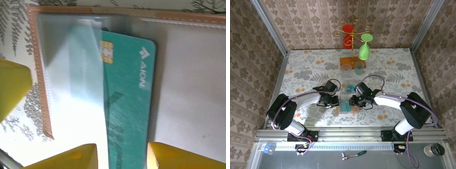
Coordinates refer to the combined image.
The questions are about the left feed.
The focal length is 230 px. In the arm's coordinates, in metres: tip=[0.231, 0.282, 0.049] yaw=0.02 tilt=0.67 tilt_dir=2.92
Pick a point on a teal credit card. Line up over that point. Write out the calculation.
Teal credit card: pixel (127, 102)
Spot straight below the gripper: (162, 119)
Error right in the picture ≈ -0.018 m
Error up in the picture ≈ 0.006 m
Picture right, in the arm's axes = (cos(yaw), sin(yaw)) = (cos(0.02), sin(0.02)) = (1.000, 0.020)
Picture up, in the arm's axes = (-sin(yaw), cos(yaw)) = (-0.020, 1.000)
Move = error right · picture right + error up · picture up = -0.018 · (1.000, 0.020) + 0.006 · (-0.020, 1.000) = (-0.018, 0.006) m
Target = tip + move = (0.231, 0.282) + (-0.018, 0.006) = (0.213, 0.288) m
Length of the move = √((-0.018)² + 0.006²) = 0.019 m
Lined up before the move (within 0.02 m)? 0.019 < 0.02, so yes
